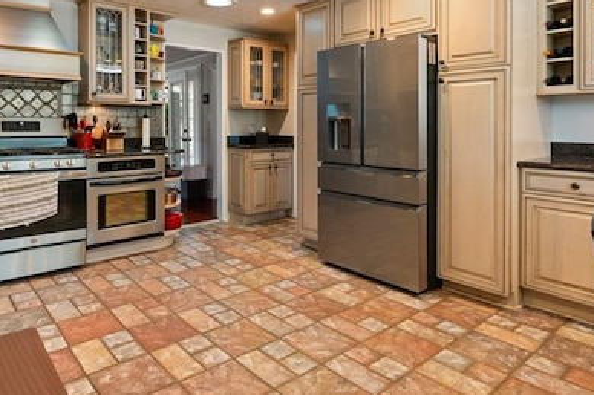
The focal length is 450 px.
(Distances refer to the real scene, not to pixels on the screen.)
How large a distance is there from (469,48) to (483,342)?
1729 mm

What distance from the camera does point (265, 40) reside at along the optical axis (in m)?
5.15

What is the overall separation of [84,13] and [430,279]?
354 cm

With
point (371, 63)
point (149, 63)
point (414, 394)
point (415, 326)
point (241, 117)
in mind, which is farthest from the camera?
point (241, 117)

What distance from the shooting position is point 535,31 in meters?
2.90

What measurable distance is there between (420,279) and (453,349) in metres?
0.72

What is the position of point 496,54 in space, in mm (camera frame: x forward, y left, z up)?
(2728, -1189, 865)

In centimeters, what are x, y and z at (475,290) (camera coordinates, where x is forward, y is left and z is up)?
(303, -113, -58)

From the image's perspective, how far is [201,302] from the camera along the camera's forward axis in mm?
2877

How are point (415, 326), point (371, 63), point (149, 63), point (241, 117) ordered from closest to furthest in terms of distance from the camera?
point (415, 326) → point (371, 63) → point (149, 63) → point (241, 117)

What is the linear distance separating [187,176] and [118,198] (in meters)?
2.97

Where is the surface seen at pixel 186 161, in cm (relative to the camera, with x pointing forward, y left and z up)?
(704, 178, 58)

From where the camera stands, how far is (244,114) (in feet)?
17.8

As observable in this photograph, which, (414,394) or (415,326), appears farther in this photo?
(415,326)

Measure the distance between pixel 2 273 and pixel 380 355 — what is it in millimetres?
2620

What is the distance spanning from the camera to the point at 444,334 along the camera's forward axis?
2526 millimetres

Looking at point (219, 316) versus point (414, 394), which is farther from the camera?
point (219, 316)

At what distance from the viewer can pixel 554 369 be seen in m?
2.20

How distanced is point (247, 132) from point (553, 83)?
11.2 feet

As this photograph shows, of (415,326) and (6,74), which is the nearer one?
(415,326)

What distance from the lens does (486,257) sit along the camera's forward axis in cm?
293

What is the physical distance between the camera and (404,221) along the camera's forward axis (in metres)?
3.07

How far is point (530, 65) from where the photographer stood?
9.47ft
